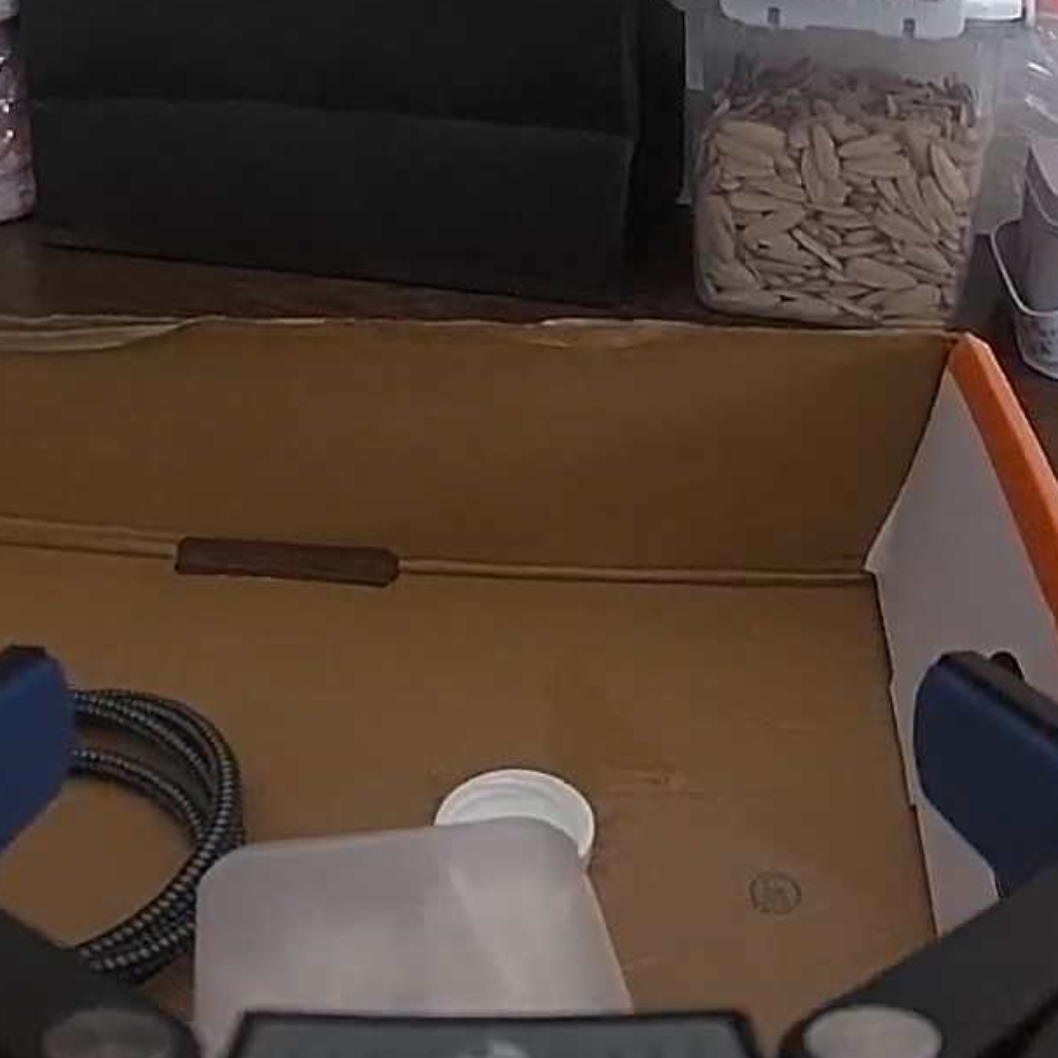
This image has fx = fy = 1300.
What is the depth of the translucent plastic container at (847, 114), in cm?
43.8
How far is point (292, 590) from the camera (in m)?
0.315
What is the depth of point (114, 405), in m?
0.310
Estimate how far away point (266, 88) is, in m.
0.475
